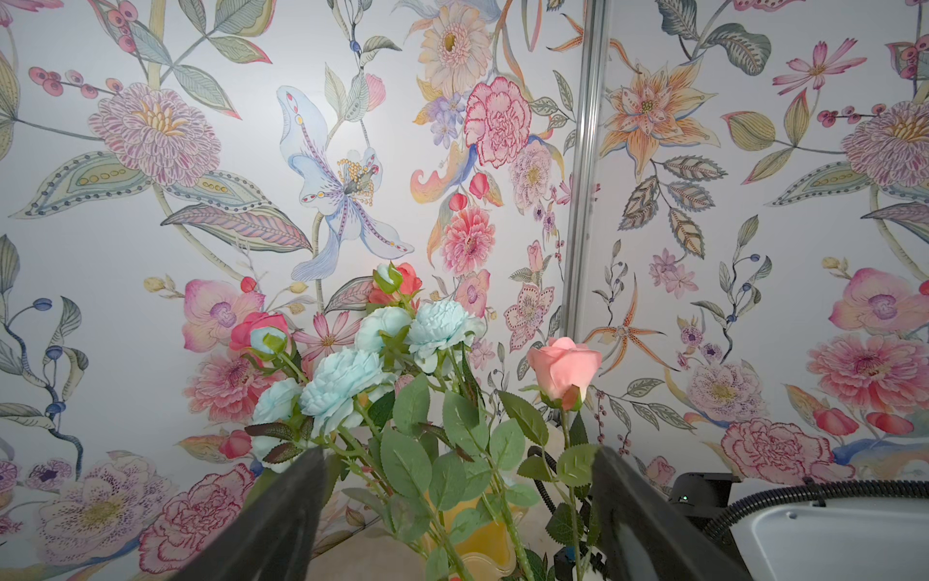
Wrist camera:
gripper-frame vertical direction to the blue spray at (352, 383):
down
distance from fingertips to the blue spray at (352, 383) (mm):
183
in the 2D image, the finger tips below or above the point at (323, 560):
above
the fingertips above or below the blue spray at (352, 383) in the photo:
below
